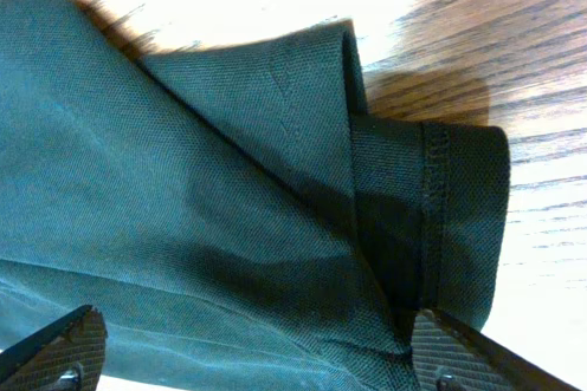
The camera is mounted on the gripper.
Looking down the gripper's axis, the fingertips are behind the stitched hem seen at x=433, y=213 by 3.1 cm.
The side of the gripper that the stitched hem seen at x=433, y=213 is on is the right.
